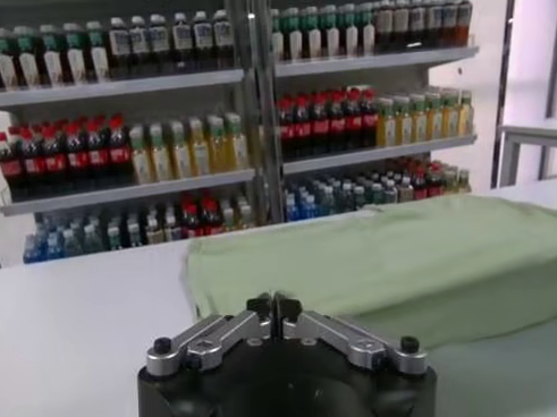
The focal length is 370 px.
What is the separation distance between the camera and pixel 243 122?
1.419 meters

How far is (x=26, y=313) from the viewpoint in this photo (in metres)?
0.423

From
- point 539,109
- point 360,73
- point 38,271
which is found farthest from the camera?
point 539,109

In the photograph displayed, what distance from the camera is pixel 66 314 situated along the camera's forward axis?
41.9cm

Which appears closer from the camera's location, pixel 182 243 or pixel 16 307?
pixel 16 307

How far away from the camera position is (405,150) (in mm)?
1567

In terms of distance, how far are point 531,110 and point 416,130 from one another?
4.421ft

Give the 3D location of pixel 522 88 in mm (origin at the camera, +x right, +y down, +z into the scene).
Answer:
(1487, -731, 2372)

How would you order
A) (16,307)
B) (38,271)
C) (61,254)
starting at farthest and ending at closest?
(61,254)
(38,271)
(16,307)

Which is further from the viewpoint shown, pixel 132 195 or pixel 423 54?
pixel 423 54

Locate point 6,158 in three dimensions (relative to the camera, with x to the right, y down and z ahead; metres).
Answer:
(-0.915, -0.169, 1.184)

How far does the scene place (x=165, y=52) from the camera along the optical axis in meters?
1.281

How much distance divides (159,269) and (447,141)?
1.449m

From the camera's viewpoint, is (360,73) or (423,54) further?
(360,73)

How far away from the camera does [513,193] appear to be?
0.711m

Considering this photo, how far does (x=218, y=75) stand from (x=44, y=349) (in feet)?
3.725

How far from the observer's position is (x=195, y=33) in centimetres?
129.2

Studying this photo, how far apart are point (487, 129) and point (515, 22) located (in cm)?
98.2

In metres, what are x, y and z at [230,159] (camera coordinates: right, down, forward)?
(-0.185, -0.188, 1.418)

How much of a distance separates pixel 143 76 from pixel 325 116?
69.2 cm

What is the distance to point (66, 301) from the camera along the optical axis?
0.442 m

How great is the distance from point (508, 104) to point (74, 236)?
2.528 meters

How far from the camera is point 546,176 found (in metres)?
2.546
